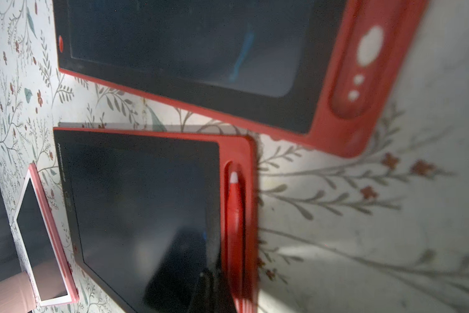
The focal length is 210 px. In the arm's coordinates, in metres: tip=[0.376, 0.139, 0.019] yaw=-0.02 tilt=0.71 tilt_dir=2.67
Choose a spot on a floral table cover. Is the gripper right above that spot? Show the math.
Floral table cover: pixel (391, 236)
Going straight down, the gripper lands at: (219, 279)
Offset right in the image ≈ 0.057 m
Offset up in the image ≈ 0.037 m
Image right, in the arm's axes = (cos(yaw), sin(yaw)) = (cos(-0.02), sin(-0.02)) = (1.000, -0.020)
Image up, in the arm's axes = (-sin(yaw), cos(yaw)) = (0.020, 1.000)
Move = offset right · image right + offset up · image up = 0.057 · (1.000, -0.020) + 0.037 · (0.020, 1.000) = (0.058, 0.036) m
Target = tip + move = (0.376, 0.139) + (0.058, 0.036) = (0.434, 0.175) m
Distance to move = √(0.058² + 0.036²) = 0.068 m
Lined up (within 0.02 m)? 0.068 ≥ 0.02, so no
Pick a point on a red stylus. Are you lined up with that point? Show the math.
Red stylus: pixel (235, 228)
Going straight down, the gripper lands at: (219, 279)
Offset right in the image ≈ 0.008 m
Offset up in the image ≈ 0.026 m
Image right, in the arm's axes = (cos(yaw), sin(yaw)) = (cos(-0.02), sin(-0.02)) = (1.000, -0.020)
Image up, in the arm's axes = (-sin(yaw), cos(yaw)) = (0.020, 1.000)
Move = offset right · image right + offset up · image up = 0.008 · (1.000, -0.020) + 0.026 · (0.020, 1.000) = (0.009, 0.026) m
Target = tip + move = (0.376, 0.139) + (0.009, 0.026) = (0.385, 0.165) m
Distance to move = √(0.009² + 0.026²) = 0.028 m
Lined up (within 0.02 m)? 0.028 ≥ 0.02, so no
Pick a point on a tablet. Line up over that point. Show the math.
Tablet: pixel (46, 263)
Going straight down, the gripper lands at: (219, 279)
Offset right in the image ≈ -0.344 m
Offset up in the image ≈ -0.141 m (measured parallel to the ground, though from here the point appears above the landing spot)
Image right, in the arm's axes = (cos(yaw), sin(yaw)) = (cos(-0.02), sin(-0.02)) = (1.000, -0.020)
Image up, in the arm's axes = (-sin(yaw), cos(yaw)) = (0.020, 1.000)
Move = offset right · image right + offset up · image up = -0.344 · (1.000, -0.020) + (-0.141) · (0.020, 1.000) = (-0.347, -0.134) m
Target = tip + move = (0.376, 0.139) + (-0.347, -0.134) = (0.029, 0.005) m
Distance to move = √((-0.347)² + (-0.134)²) = 0.372 m
Lined up before the move (within 0.02 m)? 0.372 ≥ 0.02, so no
